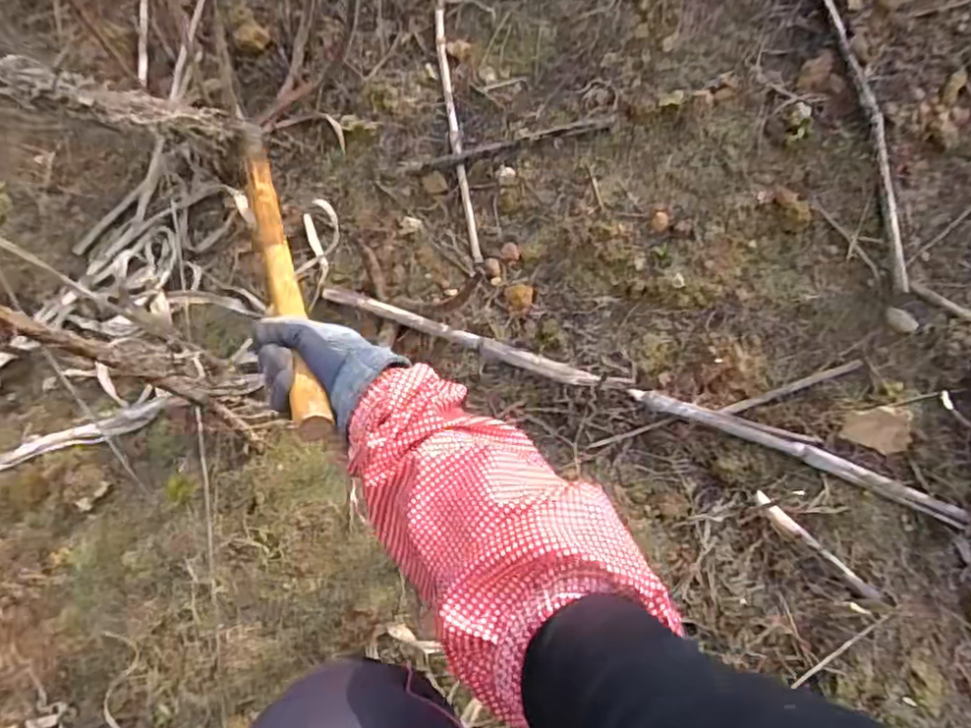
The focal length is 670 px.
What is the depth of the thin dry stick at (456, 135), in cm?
85.4
